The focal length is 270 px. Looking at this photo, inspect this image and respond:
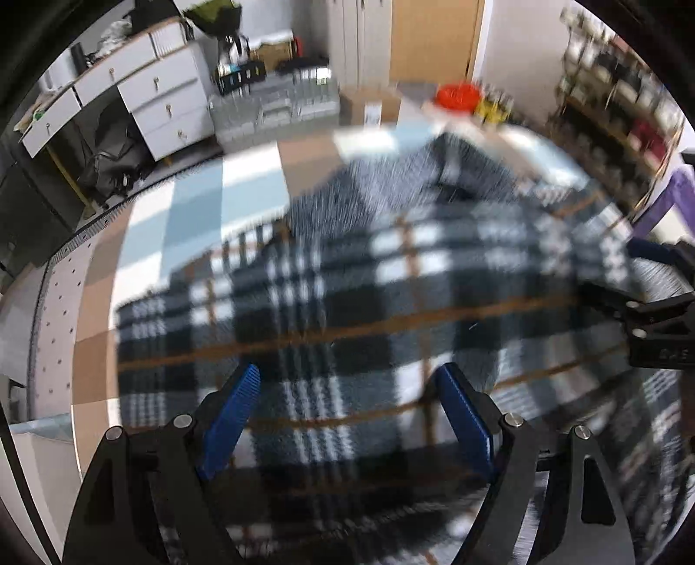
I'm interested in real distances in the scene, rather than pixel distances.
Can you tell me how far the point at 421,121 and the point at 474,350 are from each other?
1.317 metres

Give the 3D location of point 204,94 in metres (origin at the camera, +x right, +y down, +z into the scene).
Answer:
(-0.591, -0.829, 0.739)

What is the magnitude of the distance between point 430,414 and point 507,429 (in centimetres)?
5.3

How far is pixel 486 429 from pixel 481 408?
0.011 m

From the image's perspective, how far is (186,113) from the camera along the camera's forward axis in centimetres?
77.6

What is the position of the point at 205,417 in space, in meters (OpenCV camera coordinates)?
(-0.048, 0.040, 0.074)

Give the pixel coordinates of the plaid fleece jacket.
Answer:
[369,304]

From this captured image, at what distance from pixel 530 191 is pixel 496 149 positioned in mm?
189

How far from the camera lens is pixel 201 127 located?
86.4 centimetres

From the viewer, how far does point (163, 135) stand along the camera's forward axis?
2.647ft

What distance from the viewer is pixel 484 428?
0.070m

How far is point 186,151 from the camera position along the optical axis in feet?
3.263

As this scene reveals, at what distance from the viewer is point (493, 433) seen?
66 millimetres

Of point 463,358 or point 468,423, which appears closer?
point 468,423

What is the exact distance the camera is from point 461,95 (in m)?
1.020

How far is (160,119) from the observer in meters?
0.733
